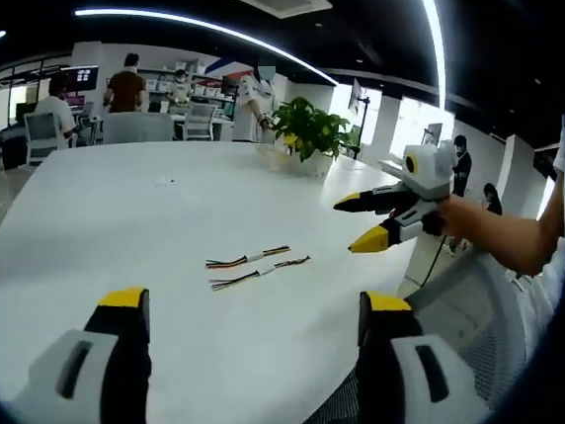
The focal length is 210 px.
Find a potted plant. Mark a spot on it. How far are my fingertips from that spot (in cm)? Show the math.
Where the fingertips would meet: pixel (252, 277), depth ≈ 12.4 cm
Potted plant: pixel (313, 128), depth ≈ 79.1 cm
Ahead = object depth − fingertip depth = 79.1 − 12.4 = 66.7 cm
Right of the fingertips ≈ 23.1 cm
Down from the fingertips ≈ -32.5 cm
Total distance = √(ahead² + right² + down²) = √(66.7² + 23.1² + (-32.5)²) = 77.7 cm
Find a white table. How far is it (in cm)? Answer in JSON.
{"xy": [91, 238], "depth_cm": 27.8}
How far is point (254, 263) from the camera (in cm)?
33.0
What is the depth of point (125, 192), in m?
0.459
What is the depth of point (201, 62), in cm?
479.9
